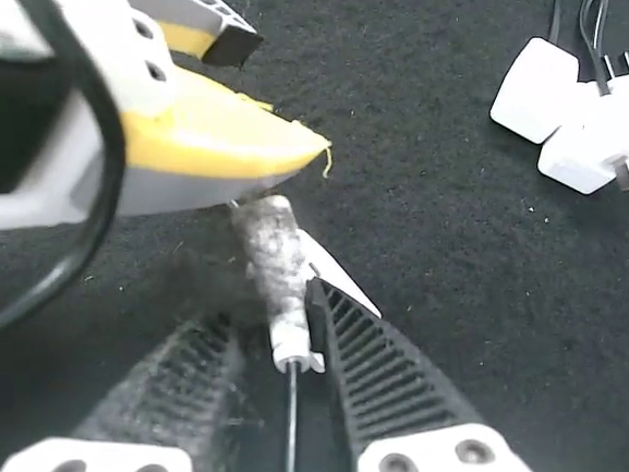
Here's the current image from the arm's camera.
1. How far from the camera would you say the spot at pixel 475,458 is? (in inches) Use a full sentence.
The camera sees the spot at pixel 475,458 at a depth of 3.1 inches.
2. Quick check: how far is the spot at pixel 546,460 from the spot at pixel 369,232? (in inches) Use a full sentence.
A straight line from the spot at pixel 546,460 to the spot at pixel 369,232 would be 4.4 inches long.
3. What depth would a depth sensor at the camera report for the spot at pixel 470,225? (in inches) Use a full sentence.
The z-distance from the camera to the spot at pixel 470,225 is 8.8 inches.
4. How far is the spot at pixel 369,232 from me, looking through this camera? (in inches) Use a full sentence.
The camera sees the spot at pixel 369,232 at a depth of 8.5 inches.
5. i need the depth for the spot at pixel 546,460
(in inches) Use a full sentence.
The spot at pixel 546,460 appears at a camera distance of 7.6 inches.
